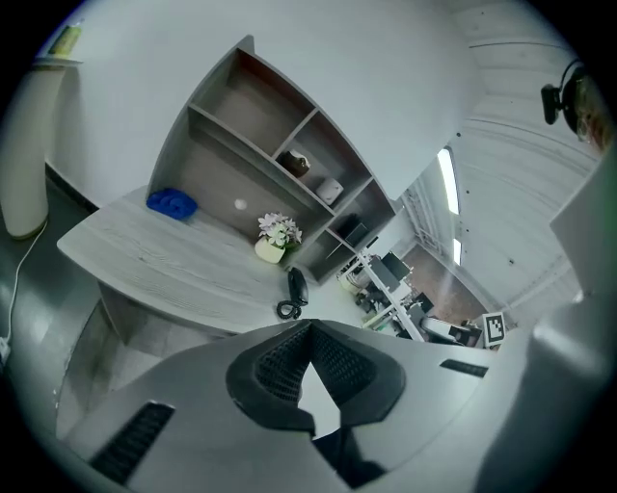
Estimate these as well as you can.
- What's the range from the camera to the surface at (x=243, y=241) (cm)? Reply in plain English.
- The distance between the lens and the surface at (x=243, y=241) is 59.7 cm.
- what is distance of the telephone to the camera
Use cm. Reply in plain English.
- Seen from the camera, the telephone lies at a depth of 56.3 cm.
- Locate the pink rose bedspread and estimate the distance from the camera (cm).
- I can't find the pink rose bedspread in this picture.
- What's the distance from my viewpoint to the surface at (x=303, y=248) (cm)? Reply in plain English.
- The surface at (x=303, y=248) lies at roughly 62.6 cm from the camera.
